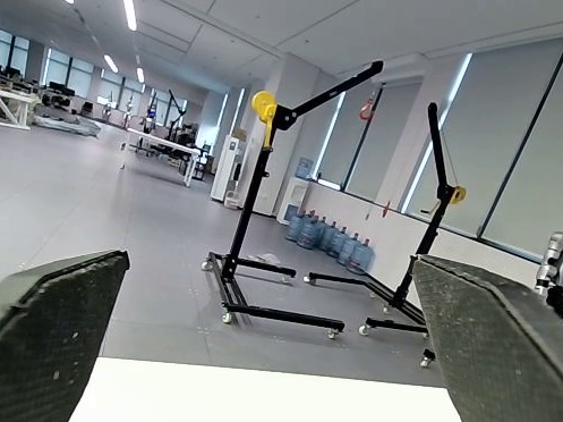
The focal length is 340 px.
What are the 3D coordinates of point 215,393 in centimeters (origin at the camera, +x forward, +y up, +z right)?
(41.7, -22.9, -8.3)

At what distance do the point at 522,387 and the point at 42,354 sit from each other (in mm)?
89

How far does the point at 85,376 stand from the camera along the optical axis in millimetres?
80

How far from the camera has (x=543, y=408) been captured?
0.179ft

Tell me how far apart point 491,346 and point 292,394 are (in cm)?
45.9

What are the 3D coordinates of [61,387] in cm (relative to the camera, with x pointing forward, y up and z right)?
(7.0, -3.7, -4.7)

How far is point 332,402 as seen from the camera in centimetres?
47.9

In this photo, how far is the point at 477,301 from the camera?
2.81 inches

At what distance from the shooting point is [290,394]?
462 mm

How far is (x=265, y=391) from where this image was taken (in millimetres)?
451

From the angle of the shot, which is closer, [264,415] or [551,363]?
[551,363]

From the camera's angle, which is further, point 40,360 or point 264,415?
point 264,415

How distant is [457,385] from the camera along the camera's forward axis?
0.077m

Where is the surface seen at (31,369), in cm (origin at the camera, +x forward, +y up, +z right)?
(6.2, -2.9, -4.7)

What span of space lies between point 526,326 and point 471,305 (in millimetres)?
12

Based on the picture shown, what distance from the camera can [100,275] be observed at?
82mm

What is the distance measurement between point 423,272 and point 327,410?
1.472ft

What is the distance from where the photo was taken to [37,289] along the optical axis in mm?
65

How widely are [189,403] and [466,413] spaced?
0.391 m

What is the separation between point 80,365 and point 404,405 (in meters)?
0.581

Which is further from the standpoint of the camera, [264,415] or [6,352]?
[264,415]
